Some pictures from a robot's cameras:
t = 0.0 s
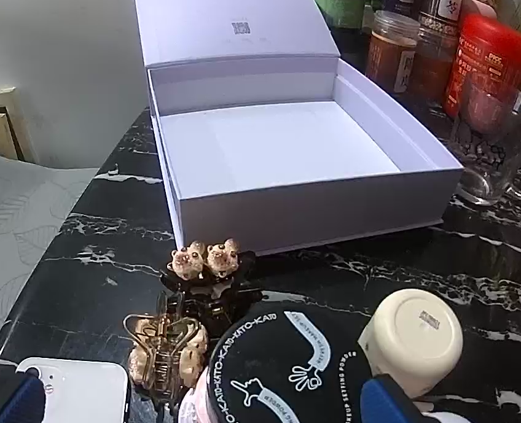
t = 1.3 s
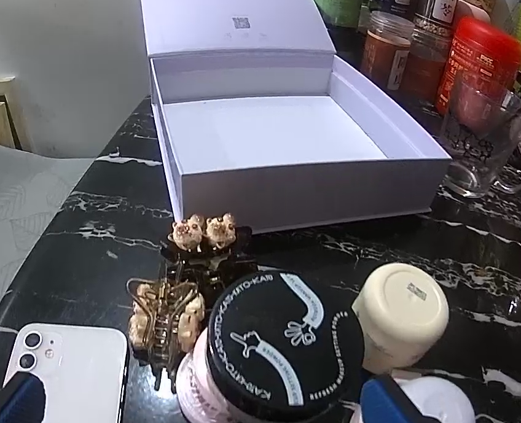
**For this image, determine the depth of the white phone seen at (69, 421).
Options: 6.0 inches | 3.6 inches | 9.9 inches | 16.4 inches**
6.0 inches

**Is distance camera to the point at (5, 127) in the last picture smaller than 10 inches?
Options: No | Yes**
No

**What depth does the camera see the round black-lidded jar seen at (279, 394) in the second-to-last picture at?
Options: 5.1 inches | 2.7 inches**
5.1 inches

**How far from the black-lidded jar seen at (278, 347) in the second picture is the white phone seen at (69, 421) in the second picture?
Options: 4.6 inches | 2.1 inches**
4.6 inches

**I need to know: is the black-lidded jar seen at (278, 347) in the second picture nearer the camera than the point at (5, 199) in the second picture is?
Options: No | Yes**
Yes

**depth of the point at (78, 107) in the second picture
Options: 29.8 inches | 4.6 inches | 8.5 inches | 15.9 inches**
29.8 inches

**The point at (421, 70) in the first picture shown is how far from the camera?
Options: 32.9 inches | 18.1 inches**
18.1 inches

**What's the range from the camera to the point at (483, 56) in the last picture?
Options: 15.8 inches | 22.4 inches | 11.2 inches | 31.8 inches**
15.8 inches

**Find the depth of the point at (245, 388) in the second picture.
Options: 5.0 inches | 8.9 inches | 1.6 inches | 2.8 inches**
5.0 inches

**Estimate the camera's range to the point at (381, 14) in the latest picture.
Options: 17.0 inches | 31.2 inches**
17.0 inches

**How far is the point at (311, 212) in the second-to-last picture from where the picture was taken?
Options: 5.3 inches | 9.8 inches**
9.8 inches

